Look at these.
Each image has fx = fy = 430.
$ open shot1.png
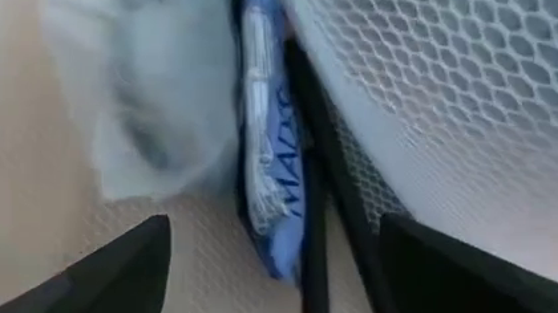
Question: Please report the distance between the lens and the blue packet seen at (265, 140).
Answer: The camera is 5.2 in from the blue packet seen at (265, 140).

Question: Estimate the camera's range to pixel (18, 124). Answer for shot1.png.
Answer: 5.1 in or so.

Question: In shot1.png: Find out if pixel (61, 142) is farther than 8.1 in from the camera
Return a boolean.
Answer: False

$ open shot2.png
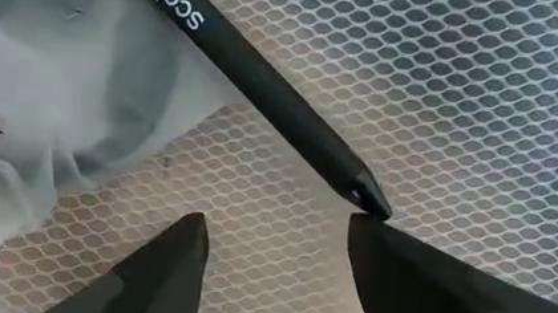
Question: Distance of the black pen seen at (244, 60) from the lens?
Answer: Approximately 3.7 in.

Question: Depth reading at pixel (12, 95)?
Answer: Around 3.7 in.

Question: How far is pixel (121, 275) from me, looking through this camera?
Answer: Maybe 2.7 in.

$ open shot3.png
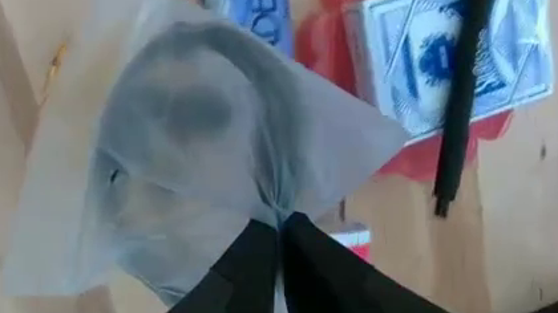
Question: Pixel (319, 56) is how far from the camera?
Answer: Roughly 7.9 in from the viewpoint.

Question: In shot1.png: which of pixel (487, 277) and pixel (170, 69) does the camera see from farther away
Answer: Pixel (170, 69) is more distant.

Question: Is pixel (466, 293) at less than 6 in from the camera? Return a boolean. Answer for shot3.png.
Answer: False

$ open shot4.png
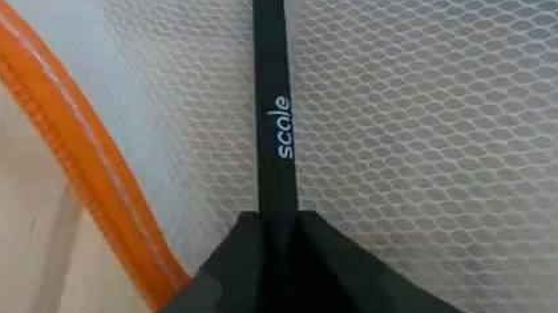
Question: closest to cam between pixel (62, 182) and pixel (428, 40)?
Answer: Pixel (62, 182), I think.

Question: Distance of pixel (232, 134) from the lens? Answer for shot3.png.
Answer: I'd say 4.4 in.

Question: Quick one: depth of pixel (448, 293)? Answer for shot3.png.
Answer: The camera is 11.3 in from pixel (448, 293).

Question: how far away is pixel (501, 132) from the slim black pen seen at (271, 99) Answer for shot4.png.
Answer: Estimated: 2.4 in.

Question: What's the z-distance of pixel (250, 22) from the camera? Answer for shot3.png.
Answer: The camera is 7.5 in from pixel (250, 22).

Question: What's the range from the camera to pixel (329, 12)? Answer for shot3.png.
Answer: About 7.9 in from the camera.

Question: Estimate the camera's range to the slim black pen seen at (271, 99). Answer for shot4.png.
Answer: Around 4.4 in.

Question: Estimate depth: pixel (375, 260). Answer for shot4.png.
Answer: Roughly 3.1 in.

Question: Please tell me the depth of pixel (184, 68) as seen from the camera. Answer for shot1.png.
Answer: Roughly 6.1 in.

